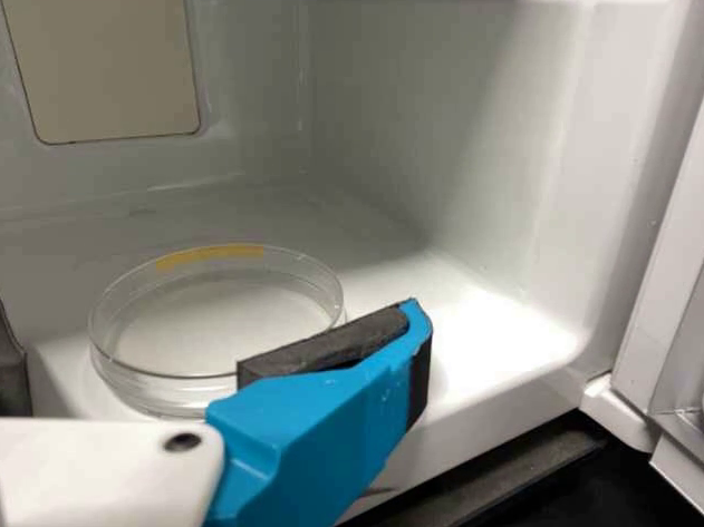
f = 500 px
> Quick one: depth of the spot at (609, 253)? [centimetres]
19.1 cm
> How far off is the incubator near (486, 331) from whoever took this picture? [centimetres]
22.2 cm
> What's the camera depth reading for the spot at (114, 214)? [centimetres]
35.1 cm
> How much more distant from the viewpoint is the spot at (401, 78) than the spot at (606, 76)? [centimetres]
11.6 cm
